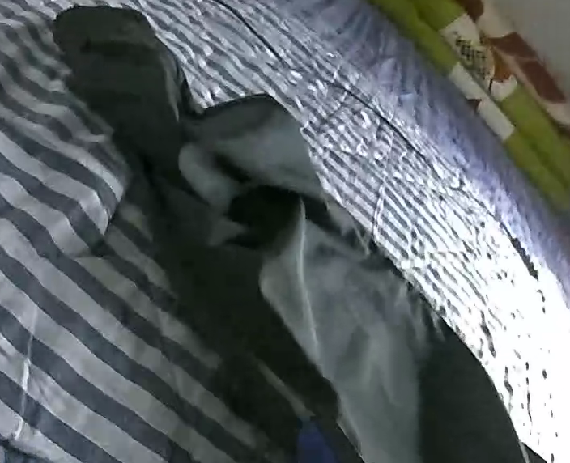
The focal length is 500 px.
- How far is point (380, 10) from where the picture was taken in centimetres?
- 129.2 centimeters
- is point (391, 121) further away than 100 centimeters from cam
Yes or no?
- no
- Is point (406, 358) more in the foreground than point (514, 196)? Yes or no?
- yes
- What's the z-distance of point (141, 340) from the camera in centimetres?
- 22.1 centimeters
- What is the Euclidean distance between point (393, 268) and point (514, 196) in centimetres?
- 76.1 centimeters
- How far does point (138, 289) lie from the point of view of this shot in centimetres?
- 23.7 centimeters
